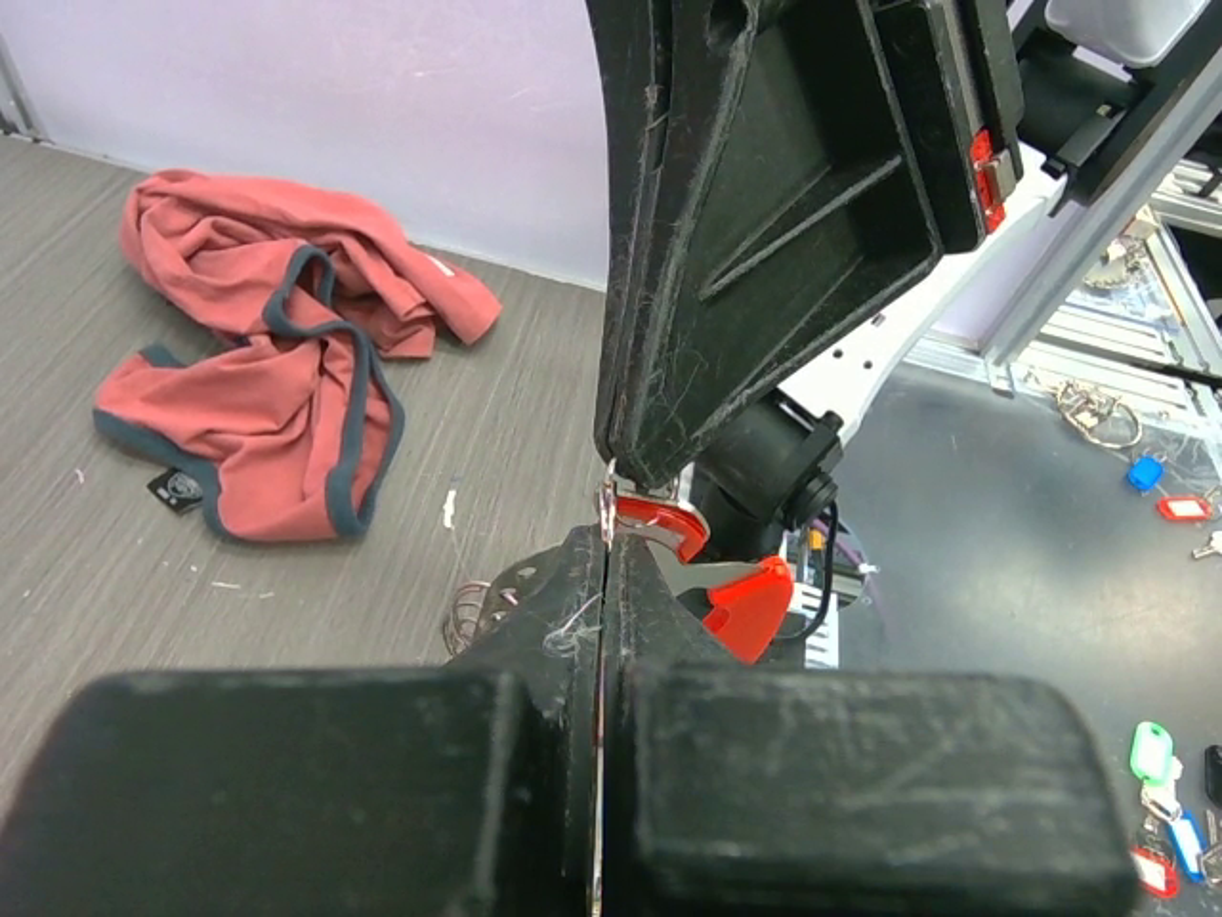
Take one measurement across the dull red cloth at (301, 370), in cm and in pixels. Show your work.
True span ~ 23.0 cm
Edges: (138, 269), (399, 431)
Apparent span = sqrt((399 - 138)**2 + (431 - 269)**2) = 307 px
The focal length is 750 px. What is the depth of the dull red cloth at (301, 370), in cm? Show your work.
Depth = focal length * true span / apparent span = 750 * 23.0 / 307 = 56.2 cm
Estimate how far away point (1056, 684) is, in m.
0.53
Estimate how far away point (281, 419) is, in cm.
52.4
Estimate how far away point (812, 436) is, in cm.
43.2
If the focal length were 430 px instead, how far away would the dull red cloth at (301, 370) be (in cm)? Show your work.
Depth = focal length * true span / apparent span = 430 * 23.0 / 307 = 32.2 cm
